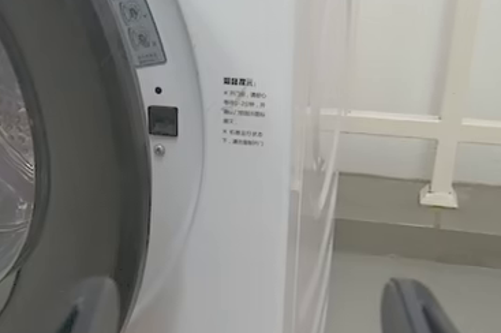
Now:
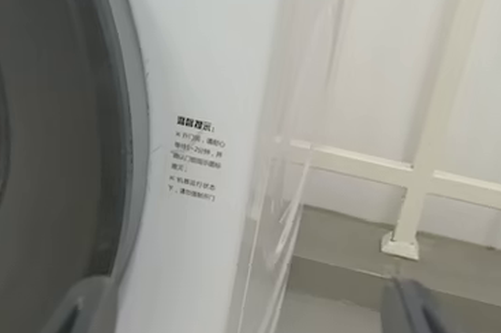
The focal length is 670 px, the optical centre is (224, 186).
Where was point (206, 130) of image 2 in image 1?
[249, 86]
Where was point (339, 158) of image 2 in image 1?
[370, 119]
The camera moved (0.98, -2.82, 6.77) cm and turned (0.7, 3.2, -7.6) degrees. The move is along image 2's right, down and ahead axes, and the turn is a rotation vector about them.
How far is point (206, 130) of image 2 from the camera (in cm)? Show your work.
In image 1: (249, 86)
Lens distortion: small
Without the rotation = (249, 86) rotated by (-0.7, -3.2, 7.6) degrees = (224, 96)
Disparity in y = 96 - 130 = -34 px
Pixels from centre = 96 - 186 = -90 px
Depth = (focal length × move down - pixels from centre × move ahead) / disparity = (670 × (-2.82) - (-90) × 6.77) / (-34) = (-1889.4 - (-609.3)) / (-34) = -1280.1 / (-34) = 37.6 cm
